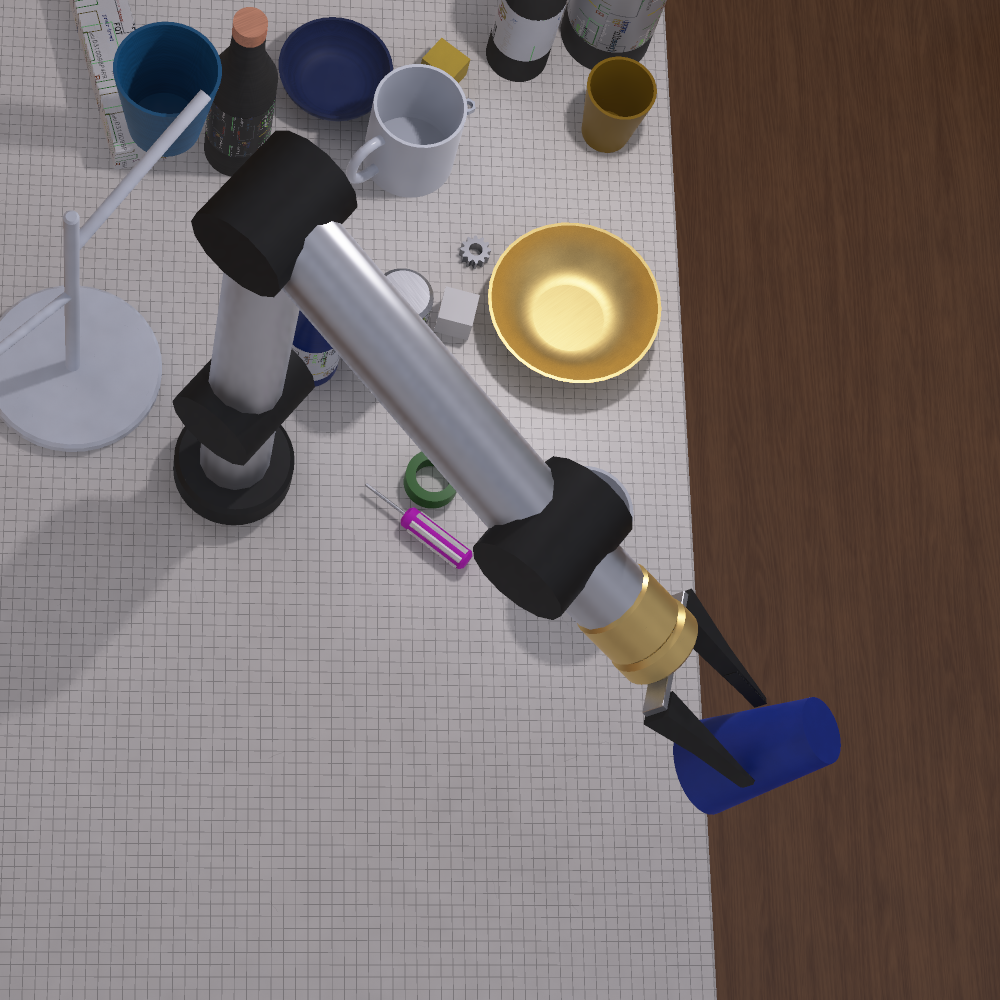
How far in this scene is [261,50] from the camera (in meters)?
2.28

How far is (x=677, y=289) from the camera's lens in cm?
248.8

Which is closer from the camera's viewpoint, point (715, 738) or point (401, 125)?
point (715, 738)

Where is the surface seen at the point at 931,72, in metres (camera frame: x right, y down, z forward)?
(0.546, -0.541, 3.347)

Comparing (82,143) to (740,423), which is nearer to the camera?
(82,143)

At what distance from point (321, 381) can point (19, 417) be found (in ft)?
0.89

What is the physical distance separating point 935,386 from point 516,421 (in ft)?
3.06

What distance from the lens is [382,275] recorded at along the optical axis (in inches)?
74.02

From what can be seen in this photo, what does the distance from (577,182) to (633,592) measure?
0.69 metres

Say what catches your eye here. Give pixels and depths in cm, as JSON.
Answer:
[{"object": "cube", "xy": [456, 313], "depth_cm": 241.1}]

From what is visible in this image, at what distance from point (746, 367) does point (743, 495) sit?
164 millimetres

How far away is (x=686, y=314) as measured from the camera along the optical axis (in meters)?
3.18

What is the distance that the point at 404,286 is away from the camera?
230.0 centimetres

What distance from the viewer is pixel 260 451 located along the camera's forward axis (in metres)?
2.25

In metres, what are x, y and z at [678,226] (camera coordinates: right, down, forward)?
(0.217, -0.333, 3.219)

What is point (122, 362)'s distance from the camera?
2366 millimetres

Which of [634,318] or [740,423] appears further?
[740,423]

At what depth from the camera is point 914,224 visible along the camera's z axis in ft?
10.72
